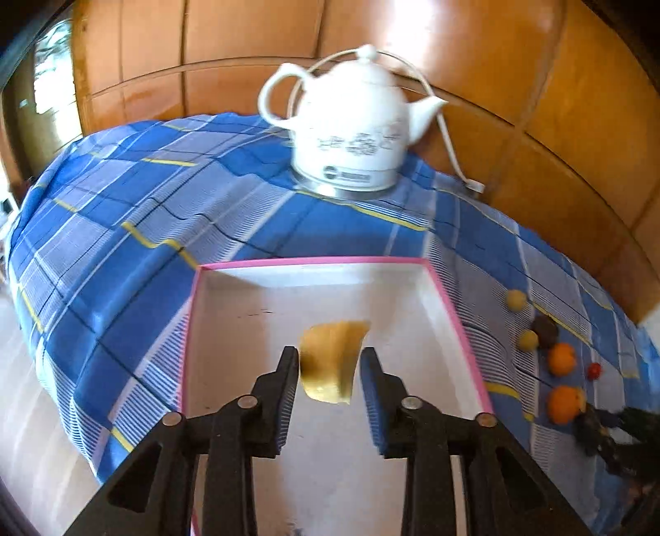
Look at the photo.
Query: Could you estimate how far pixel (x=444, y=91) is from the camera (centimeters)?
Result: 29.7 cm
Query: Farther one, pixel (x=209, y=217) or pixel (x=171, y=253)?
Result: pixel (x=209, y=217)
Query: In this photo, does pixel (x=143, y=266) lie less than 30 cm from the point the shot was taken from? Reply YES or NO.
Result: YES
Query: Between pixel (x=483, y=323) and pixel (x=472, y=207), what's closest to the camera?
Result: pixel (x=483, y=323)
Query: Now find how far pixel (x=171, y=253) is from pixel (x=187, y=252). Report lengths in centimeters.
Result: 1.6 cm
